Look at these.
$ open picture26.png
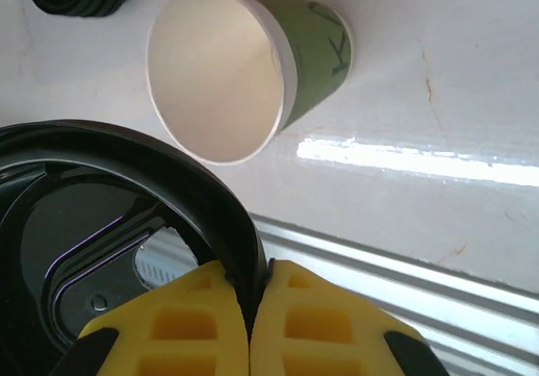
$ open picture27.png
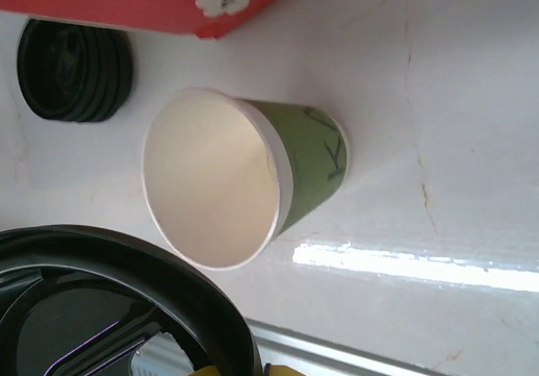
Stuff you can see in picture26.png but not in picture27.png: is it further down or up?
down

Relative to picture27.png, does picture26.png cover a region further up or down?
down

